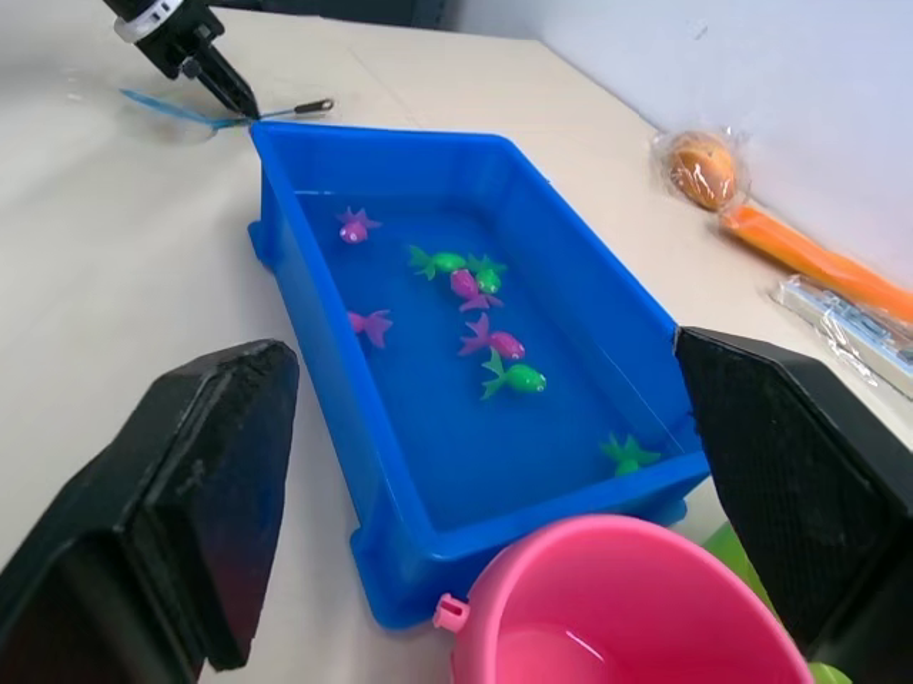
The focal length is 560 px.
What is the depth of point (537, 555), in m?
0.176
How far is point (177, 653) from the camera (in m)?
0.062
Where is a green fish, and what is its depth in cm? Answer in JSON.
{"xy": [524, 378], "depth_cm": 31.7}
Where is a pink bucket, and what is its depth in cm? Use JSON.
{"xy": [604, 599], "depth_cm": 20.4}
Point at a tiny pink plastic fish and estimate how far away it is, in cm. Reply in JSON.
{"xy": [357, 224], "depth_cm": 37.5}
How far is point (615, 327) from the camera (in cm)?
33.1
